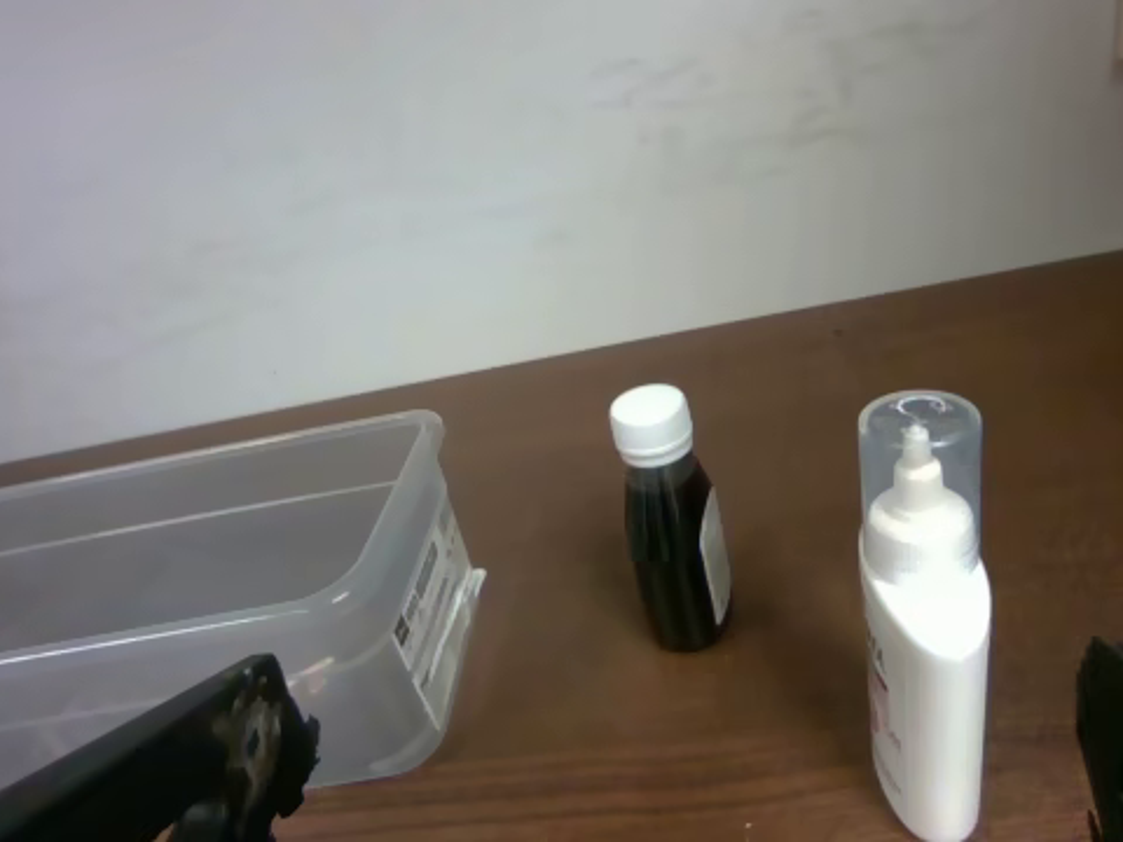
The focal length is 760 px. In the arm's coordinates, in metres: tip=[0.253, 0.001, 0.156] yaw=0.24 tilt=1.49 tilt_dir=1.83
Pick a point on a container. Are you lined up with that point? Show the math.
Container: at (106, 581)
Where the gripper would land, going straight down: below the image
Error right in the image: about -0.327 m
Error up in the image: about 0.241 m
Image right, in the arm's axes = (cos(yaw), sin(yaw)) = (cos(0.24), sin(0.24)) = (0.971, 0.238)
Image up, in the arm's axes = (-sin(yaw), cos(yaw)) = (-0.238, 0.971)
Move = error right * image right + error up * image up = -0.327 * (0.971, 0.238) + 0.241 * (-0.238, 0.971) = (-0.375, 0.156) m
New position = tip + move = (0.253, 0.001) + (-0.375, 0.156) = (-0.122, 0.157) m
Length of the move = sqrt((-0.375)^2 + 0.156^2) = 0.406 m
Lined up (within 0.02 m)? 0.406 >= 0.02, so no
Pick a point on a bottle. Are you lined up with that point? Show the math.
Bottle: at (672, 515)
Where the gripper would land, going straight down: below the image
Error right in the image: about -0.013 m
Error up in the image: about 0.174 m
Image right, in the arm's axes = (cos(yaw), sin(yaw)) = (cos(0.24), sin(0.24)) = (0.971, 0.238)
Image up, in the arm's axes = (-sin(yaw), cos(yaw)) = (-0.238, 0.971)
Move = error right * image right + error up * image up = -0.013 * (0.971, 0.238) + 0.174 * (-0.238, 0.971) = (-0.054, 0.166) m
New position = tip + move = (0.253, 0.001) + (-0.054, 0.166) = (0.199, 0.167) m
Length of the move = sqrt((-0.054)^2 + 0.166^2) = 0.175 m
Lined up (within 0.02 m)? 0.175 >= 0.02, so no
